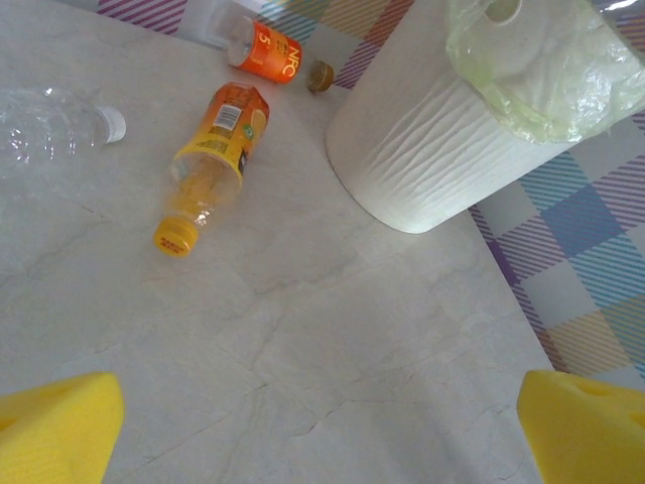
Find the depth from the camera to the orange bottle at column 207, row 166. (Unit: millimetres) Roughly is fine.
336 mm
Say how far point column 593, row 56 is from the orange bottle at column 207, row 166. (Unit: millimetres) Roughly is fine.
328 mm
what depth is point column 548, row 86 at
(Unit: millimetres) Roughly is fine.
339 mm
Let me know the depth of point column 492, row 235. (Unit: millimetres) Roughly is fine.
734 mm
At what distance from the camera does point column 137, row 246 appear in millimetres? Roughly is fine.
322 mm
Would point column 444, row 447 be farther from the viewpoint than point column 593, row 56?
Yes
